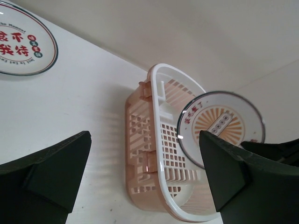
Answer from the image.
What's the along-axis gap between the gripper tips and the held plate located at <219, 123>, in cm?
roughly 16.9 cm
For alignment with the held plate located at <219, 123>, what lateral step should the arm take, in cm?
right: 16.7 cm
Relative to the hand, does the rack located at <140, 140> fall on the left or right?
left
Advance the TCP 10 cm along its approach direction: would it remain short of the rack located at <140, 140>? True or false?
true
